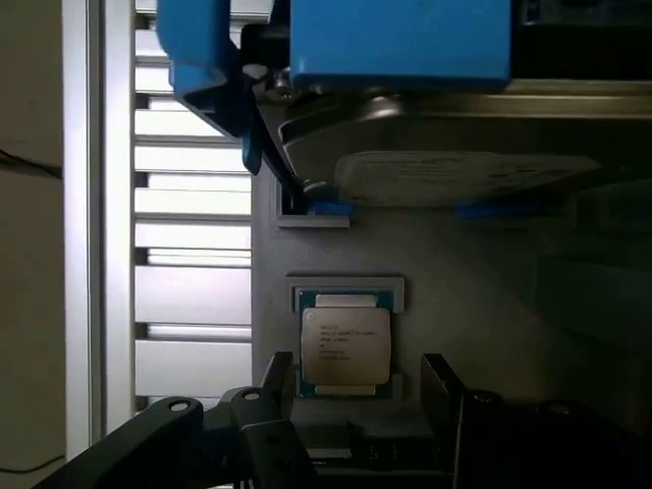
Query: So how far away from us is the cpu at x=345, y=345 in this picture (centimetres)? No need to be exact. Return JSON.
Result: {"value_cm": 19}
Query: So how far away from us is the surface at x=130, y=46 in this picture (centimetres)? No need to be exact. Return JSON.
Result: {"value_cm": 20}
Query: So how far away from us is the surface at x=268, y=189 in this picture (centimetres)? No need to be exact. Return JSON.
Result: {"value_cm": 20}
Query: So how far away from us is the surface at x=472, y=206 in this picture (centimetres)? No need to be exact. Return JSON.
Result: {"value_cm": 18}
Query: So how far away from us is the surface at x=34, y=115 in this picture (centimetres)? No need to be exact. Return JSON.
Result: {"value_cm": 103}
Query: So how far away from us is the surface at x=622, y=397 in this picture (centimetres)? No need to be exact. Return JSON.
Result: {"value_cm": 20}
